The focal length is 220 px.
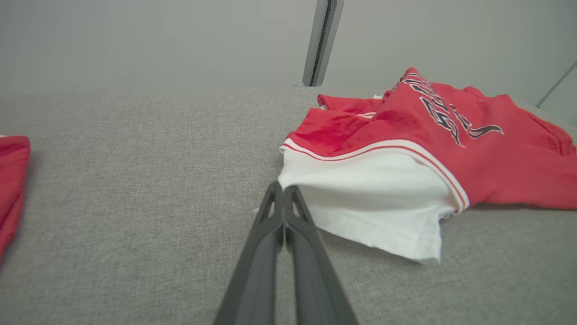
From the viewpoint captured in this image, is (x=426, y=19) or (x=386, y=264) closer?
(x=386, y=264)

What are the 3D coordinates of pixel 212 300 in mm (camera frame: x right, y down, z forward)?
(-40, 68, 114)

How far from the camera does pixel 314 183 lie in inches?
4.79

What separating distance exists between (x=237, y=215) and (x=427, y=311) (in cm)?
13.0

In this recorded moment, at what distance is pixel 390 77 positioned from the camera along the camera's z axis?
69.4 cm

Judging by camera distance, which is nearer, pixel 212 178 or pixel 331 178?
pixel 331 178

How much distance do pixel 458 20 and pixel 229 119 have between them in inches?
30.12

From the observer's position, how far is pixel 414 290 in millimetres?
132

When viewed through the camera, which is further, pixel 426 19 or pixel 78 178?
pixel 426 19

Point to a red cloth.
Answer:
[11, 185]

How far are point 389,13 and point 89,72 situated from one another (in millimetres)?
778

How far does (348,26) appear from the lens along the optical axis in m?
0.57

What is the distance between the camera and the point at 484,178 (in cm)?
17.8

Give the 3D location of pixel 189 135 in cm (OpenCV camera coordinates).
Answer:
(-9.4, -3.5, 20.8)

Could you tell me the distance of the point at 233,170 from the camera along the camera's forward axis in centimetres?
18.0

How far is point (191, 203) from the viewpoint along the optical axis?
0.15 meters

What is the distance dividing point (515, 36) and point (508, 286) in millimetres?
945

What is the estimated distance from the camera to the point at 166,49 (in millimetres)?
525

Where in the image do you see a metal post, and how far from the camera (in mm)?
(322, 41), 593 mm
